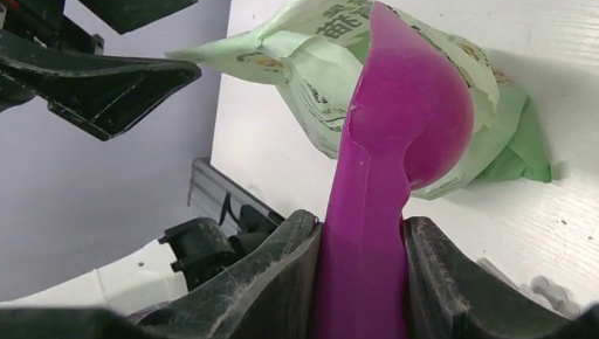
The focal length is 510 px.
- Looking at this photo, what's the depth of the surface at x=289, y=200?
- 70.3cm
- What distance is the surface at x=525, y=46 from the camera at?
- 40.1cm
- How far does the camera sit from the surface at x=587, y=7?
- 35.6cm
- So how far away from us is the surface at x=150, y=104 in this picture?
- 37.3cm
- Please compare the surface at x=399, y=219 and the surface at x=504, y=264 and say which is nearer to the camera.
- the surface at x=399, y=219
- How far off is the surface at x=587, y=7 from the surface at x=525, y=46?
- 5.8cm
